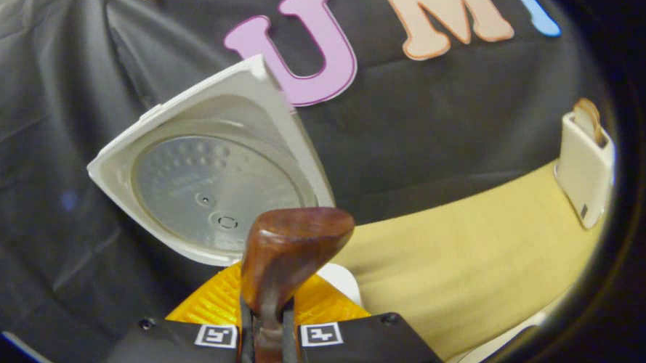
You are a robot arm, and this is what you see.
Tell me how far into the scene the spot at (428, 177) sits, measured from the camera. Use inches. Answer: ~23.1 in
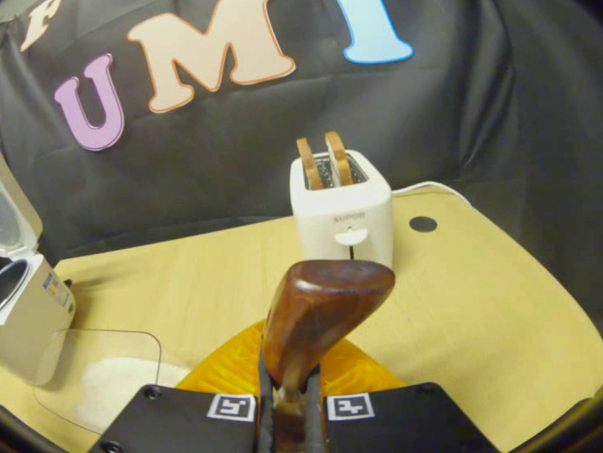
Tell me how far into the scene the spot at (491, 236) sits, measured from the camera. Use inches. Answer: ~15.8 in
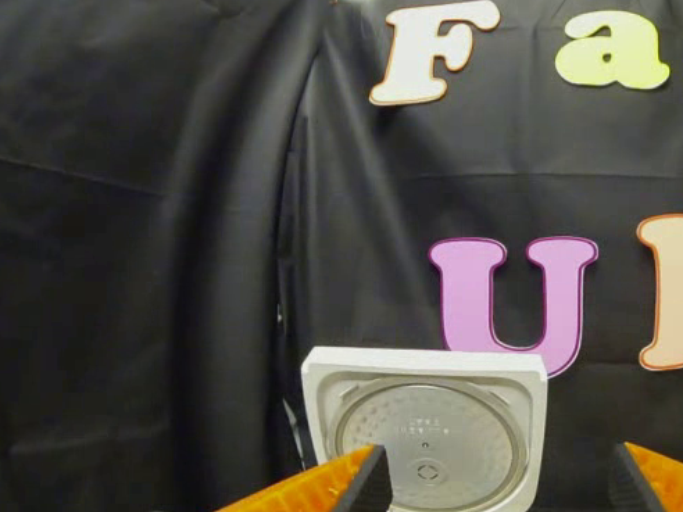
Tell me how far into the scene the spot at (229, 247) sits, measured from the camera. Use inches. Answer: ~31.0 in
